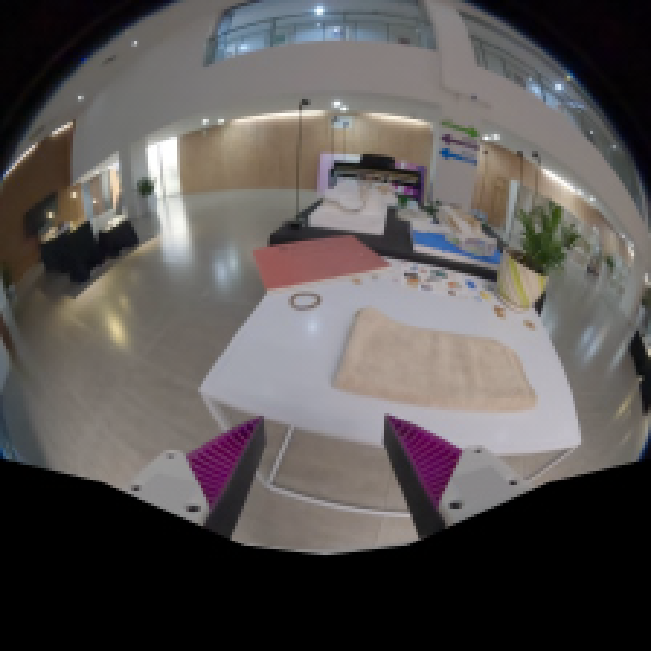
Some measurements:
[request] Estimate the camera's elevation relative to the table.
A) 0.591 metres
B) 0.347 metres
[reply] B
